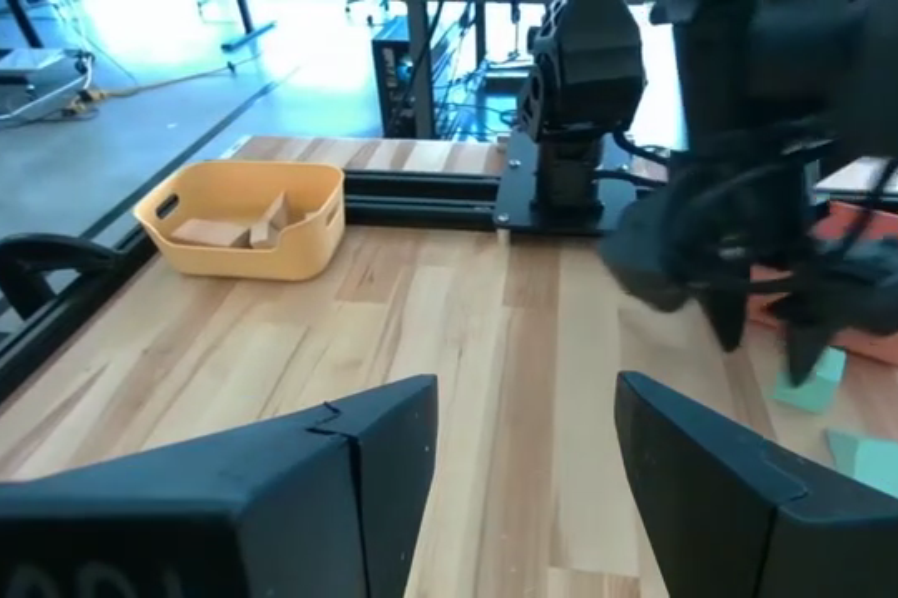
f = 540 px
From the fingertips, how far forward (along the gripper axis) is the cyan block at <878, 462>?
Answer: Approx. 14.0 cm
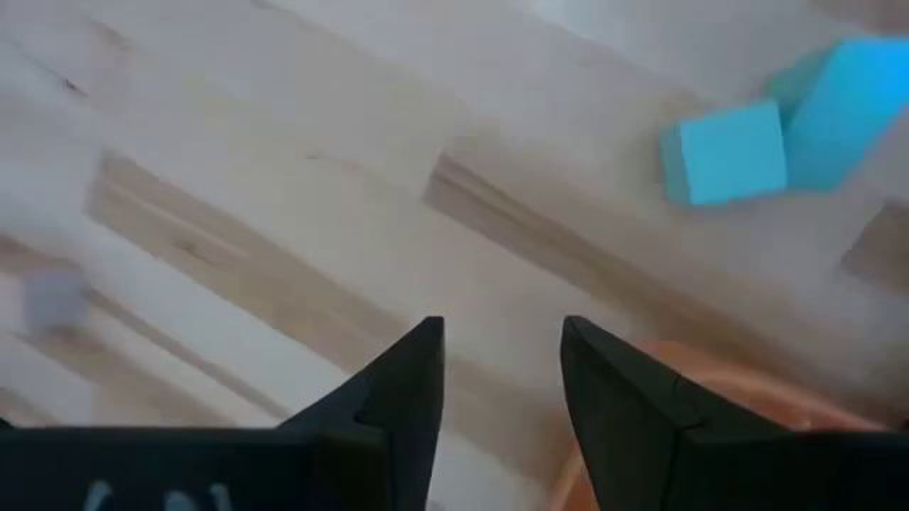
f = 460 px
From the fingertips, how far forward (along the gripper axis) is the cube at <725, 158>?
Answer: Approx. 5.6 cm
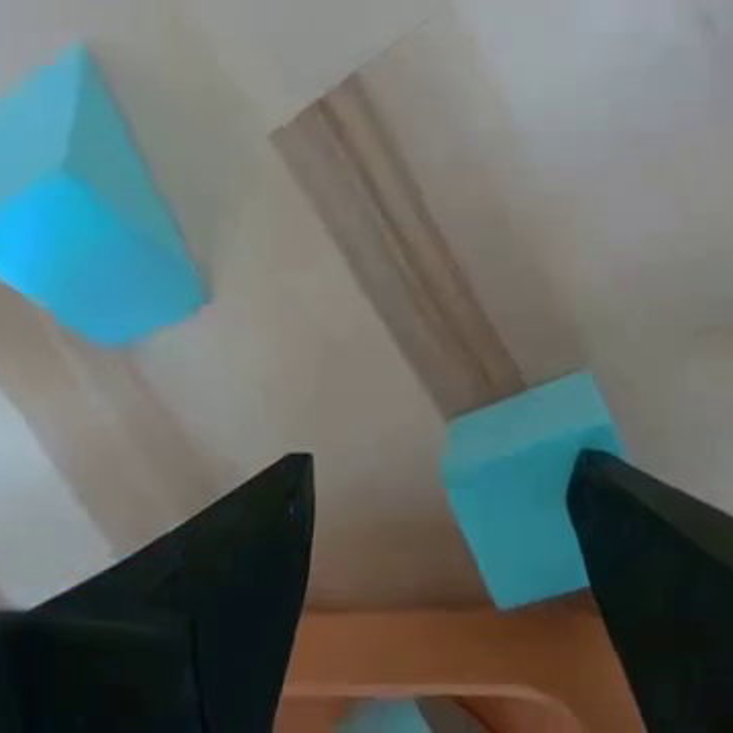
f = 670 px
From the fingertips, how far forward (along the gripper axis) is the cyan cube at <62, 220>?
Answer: Approx. 1.7 cm
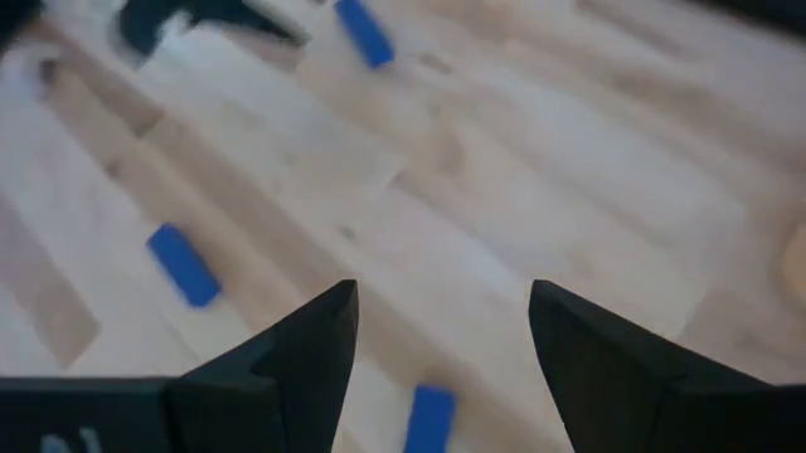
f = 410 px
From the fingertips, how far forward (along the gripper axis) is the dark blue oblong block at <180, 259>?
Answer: Approx. 20.1 cm
